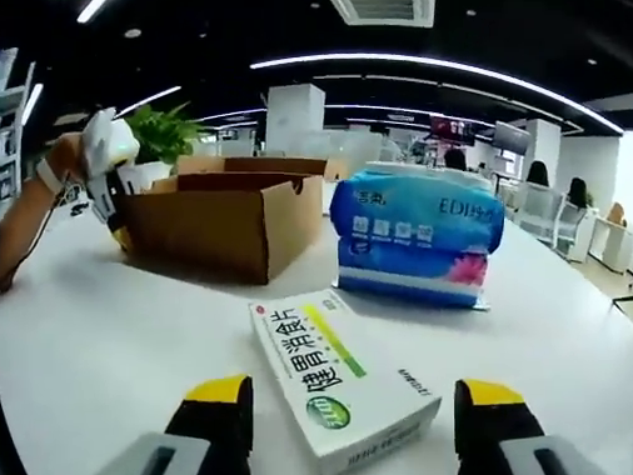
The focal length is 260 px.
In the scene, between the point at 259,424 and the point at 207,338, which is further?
the point at 207,338

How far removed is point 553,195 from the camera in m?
1.853

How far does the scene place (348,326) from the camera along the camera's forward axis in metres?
0.146

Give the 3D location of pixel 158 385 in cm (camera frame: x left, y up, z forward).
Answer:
(10.4, -8.9, 12.6)

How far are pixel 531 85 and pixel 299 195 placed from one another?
476.0 centimetres

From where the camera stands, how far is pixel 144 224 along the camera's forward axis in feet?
0.965

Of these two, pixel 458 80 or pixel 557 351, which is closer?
pixel 557 351

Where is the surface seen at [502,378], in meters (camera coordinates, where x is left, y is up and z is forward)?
(-0.125, -0.094, 0.127)

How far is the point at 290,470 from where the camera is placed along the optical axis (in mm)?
85

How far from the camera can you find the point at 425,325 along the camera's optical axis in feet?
0.632

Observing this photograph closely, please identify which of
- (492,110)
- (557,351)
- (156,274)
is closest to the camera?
(557,351)

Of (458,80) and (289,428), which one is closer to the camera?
(289,428)

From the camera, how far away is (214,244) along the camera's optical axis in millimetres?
261

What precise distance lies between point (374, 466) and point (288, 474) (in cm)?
4.1

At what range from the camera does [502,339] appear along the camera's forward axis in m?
0.166

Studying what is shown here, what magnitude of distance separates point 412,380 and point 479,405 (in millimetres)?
42

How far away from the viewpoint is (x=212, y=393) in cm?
8.6

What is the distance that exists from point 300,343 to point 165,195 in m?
0.234

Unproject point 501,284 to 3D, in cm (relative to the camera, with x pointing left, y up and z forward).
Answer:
(-22.2, -5.3, 25.9)

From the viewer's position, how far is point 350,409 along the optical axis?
91 millimetres

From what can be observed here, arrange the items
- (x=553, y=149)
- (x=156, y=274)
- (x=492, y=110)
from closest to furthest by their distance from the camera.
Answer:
(x=156, y=274)
(x=553, y=149)
(x=492, y=110)

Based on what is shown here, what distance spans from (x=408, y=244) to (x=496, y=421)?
0.165 meters

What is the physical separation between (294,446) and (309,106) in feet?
17.874
